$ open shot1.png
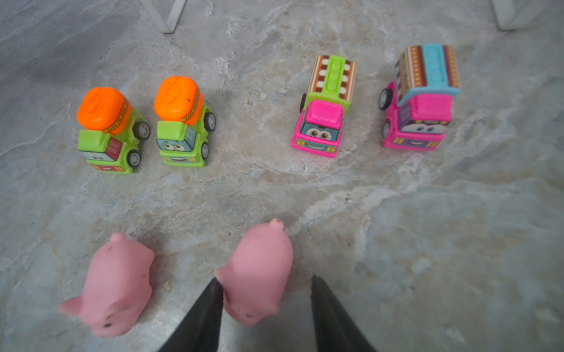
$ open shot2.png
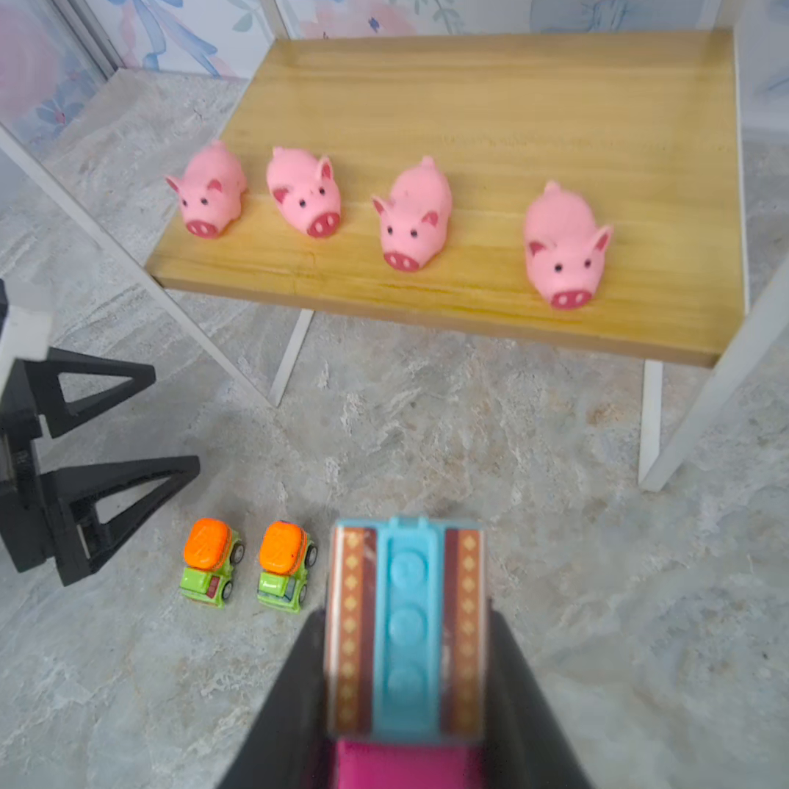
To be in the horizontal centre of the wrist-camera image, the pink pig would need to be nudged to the left.
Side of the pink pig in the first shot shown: left.
